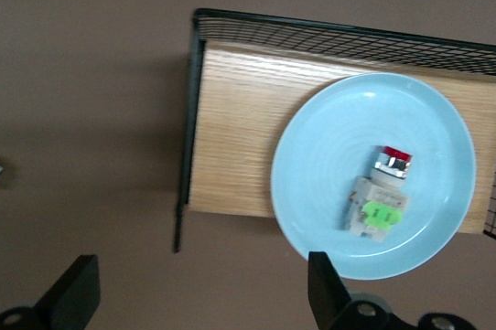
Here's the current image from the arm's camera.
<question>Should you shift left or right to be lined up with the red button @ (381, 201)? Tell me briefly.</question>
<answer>Easy: right.</answer>
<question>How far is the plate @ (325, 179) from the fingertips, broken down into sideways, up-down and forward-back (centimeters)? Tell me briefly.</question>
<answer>The move is 9.8 centimetres to the right, 0.1 centimetres up and 15.8 centimetres forward.</answer>
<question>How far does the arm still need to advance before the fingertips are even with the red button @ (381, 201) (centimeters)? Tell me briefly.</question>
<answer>14.5 centimetres more.</answer>
